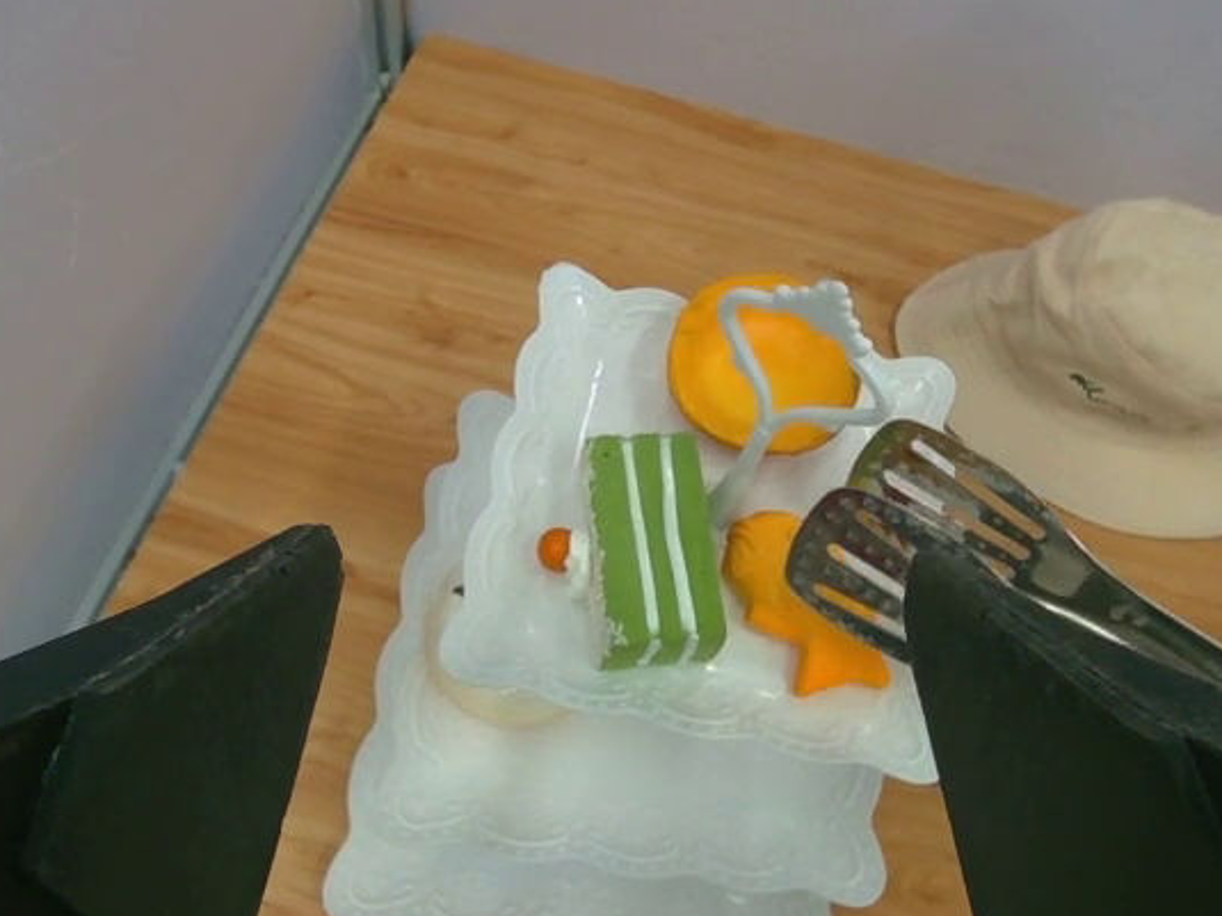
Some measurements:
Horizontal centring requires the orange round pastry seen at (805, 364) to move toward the left.
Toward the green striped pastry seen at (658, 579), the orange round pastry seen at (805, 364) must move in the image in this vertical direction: down.
